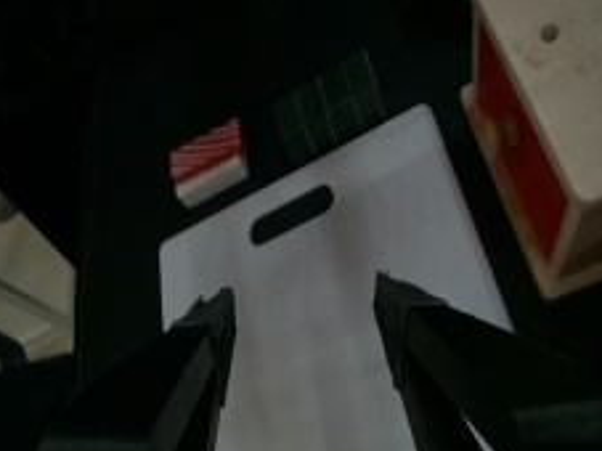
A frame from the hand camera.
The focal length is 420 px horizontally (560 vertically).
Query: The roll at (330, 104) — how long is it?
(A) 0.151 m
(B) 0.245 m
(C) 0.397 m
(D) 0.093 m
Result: D
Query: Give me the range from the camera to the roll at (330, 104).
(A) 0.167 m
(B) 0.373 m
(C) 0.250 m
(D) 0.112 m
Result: B
